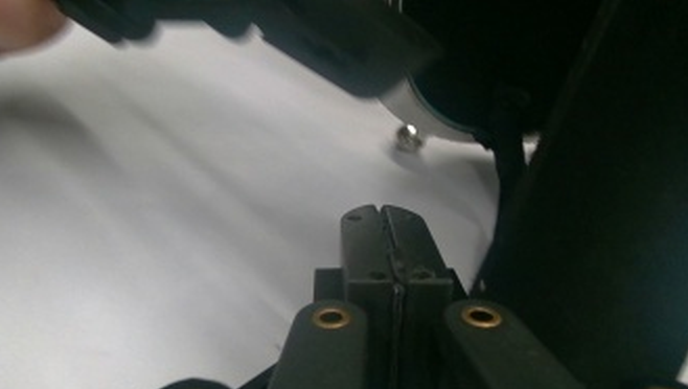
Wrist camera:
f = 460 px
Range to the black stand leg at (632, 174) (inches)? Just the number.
4

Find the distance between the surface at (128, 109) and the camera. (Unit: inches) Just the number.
7

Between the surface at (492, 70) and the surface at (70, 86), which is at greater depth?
surface at (70, 86)

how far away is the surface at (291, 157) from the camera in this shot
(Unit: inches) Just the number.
7

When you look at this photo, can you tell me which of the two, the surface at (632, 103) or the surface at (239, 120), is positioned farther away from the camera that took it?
surface at (239, 120)

